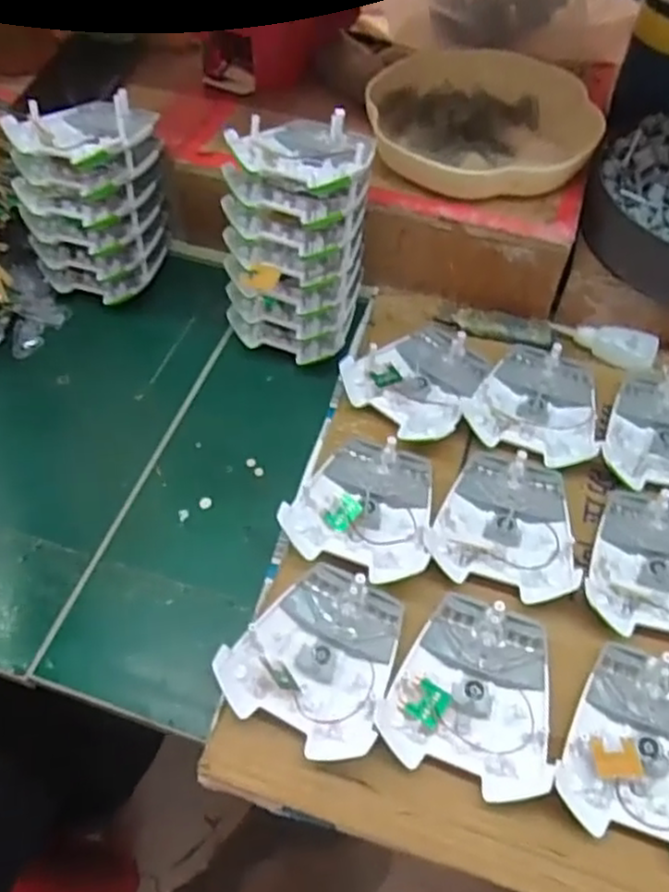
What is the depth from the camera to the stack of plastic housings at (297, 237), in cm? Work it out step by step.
Edge pixels: (310, 121), (299, 366)
Real size across the view ≈ 19.8 cm
Apparent size = √((310 − 299)² + (366 − 121)²) = 245 px
Focal length ≈ 710 px
Distance from the camera = focal length × real size ÷ apparent size = 710 × 19.8 ÷ 245 = 57.4 cm
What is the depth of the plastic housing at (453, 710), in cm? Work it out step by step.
Edge pixels: (496, 601), (495, 803)
Real size across the view ≈ 12.3 cm
Apparent size = √((496 − 495)² + (803 − 601)²) = 202 px
Distance from the camera = focal length × real size ÷ apparent size = 710 × 12.3 ÷ 202 = 43.2 cm
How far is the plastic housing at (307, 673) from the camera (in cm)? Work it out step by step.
Edge pixels: (399, 601), (306, 757)
Real size across the view ≈ 11.3 cm
Apparent size = √((399 − 306)² + (757 − 601)²) = 182 px
Distance from the camera = focal length × real size ÷ apparent size = 710 × 11.3 ÷ 182 = 44.1 cm
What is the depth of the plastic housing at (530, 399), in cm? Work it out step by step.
Edge pixels: (462, 408), (596, 409)
Real size across the view ≈ 10.6 cm
Apparent size = √((596 − 462)² + (409 − 408)²) = 134 px
Distance from the camera = focal length × real size ÷ apparent size = 710 × 10.6 ÷ 134 = 56.2 cm
